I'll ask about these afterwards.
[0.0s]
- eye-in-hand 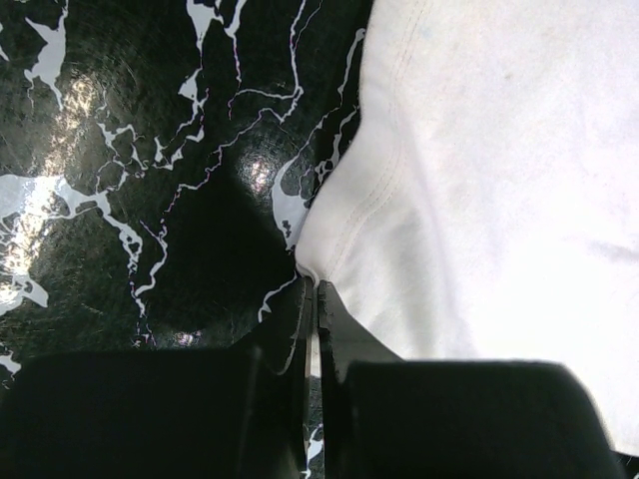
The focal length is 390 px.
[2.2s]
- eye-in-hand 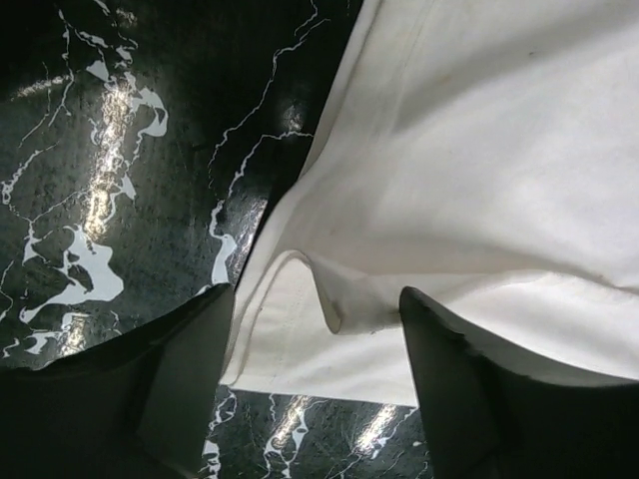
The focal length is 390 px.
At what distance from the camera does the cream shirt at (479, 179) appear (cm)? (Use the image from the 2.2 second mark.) That's 18.2 cm.
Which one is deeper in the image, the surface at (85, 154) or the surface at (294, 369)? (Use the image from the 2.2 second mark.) That's the surface at (294, 369).
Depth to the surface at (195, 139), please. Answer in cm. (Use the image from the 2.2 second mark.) Roughly 14.9 cm.
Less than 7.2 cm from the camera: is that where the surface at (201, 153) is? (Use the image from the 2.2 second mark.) No
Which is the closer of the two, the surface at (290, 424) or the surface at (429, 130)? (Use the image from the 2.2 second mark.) It looks like the surface at (429, 130) is nearer.
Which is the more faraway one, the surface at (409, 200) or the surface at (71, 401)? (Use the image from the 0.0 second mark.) The surface at (409, 200) is the more distant one.
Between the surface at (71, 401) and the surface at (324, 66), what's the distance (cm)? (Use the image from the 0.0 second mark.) My estimate is 12.4 cm.
